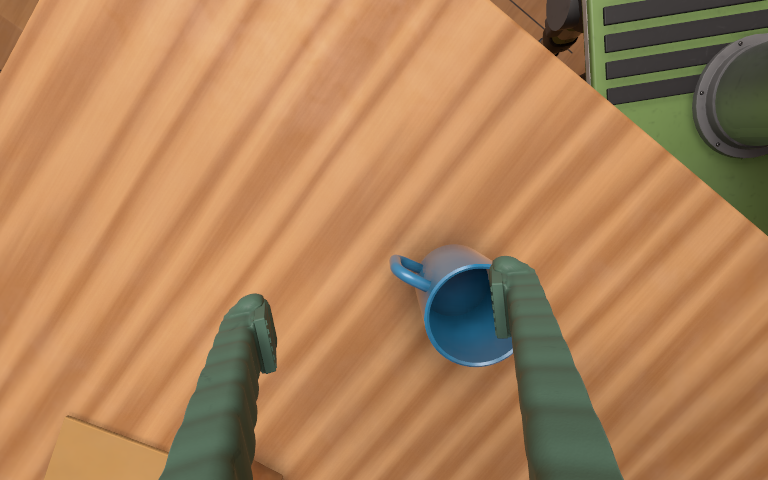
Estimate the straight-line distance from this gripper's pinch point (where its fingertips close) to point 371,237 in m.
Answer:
0.157

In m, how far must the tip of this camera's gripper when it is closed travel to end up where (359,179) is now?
0.178

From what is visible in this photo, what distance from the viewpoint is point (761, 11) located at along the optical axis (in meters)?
0.561

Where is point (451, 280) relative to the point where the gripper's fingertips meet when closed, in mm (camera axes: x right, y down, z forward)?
(76, 3, 153)

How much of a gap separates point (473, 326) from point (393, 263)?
0.118 m

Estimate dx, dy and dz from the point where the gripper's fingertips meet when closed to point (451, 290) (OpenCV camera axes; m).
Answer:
(0.077, 0.014, 0.155)

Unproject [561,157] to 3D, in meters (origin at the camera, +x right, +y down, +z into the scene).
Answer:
(0.189, -0.088, 0.369)

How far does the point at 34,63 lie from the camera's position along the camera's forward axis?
34.7 centimetres

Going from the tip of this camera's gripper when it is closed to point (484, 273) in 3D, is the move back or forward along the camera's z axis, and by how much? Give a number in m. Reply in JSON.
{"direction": "forward", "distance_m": 0.152}

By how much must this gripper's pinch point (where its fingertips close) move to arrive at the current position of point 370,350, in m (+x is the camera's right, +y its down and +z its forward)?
(-0.014, 0.086, 0.172)

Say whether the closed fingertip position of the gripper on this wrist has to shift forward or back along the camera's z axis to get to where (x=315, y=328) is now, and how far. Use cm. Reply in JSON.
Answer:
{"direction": "forward", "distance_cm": 16.7}

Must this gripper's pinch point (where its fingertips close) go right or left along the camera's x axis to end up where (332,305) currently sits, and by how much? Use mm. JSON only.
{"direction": "left", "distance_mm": 57}

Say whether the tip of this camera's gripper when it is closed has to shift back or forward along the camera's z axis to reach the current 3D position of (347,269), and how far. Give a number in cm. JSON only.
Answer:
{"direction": "forward", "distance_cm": 15.6}

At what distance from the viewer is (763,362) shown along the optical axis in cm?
41.1

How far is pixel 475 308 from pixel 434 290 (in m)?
0.128

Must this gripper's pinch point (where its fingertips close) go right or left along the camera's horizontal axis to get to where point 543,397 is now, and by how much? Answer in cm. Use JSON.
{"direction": "right", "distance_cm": 4.6}

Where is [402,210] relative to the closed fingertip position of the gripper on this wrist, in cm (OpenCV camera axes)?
(2.2, -7.4, 14.6)

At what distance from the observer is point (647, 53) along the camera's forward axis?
0.573m

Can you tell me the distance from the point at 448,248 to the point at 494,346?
0.104 metres

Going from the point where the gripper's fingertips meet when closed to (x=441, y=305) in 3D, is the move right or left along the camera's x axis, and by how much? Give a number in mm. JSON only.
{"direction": "right", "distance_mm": 66}
